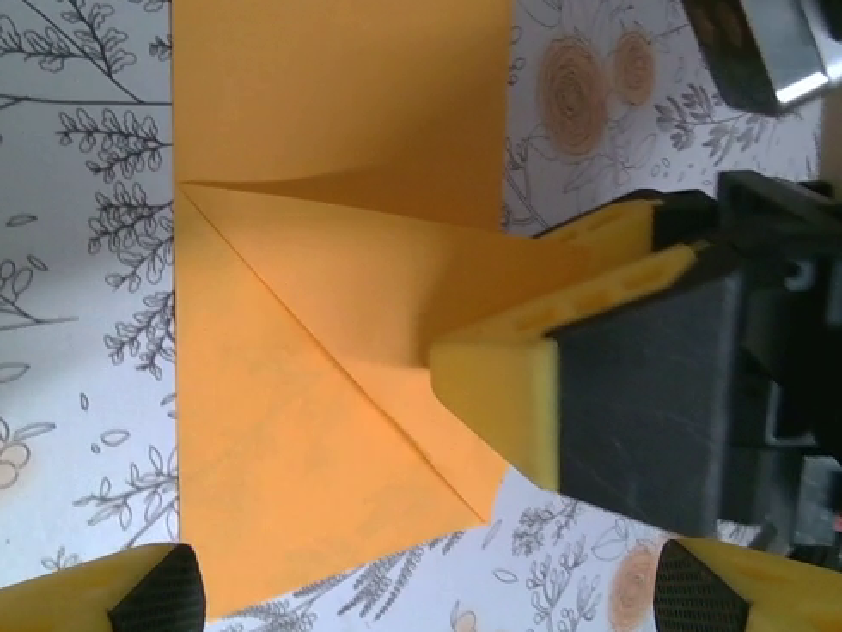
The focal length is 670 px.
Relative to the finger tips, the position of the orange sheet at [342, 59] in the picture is higher.
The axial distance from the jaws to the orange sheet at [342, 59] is 4 in.
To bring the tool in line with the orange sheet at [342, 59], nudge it left.
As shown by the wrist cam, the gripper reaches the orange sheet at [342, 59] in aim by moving up.
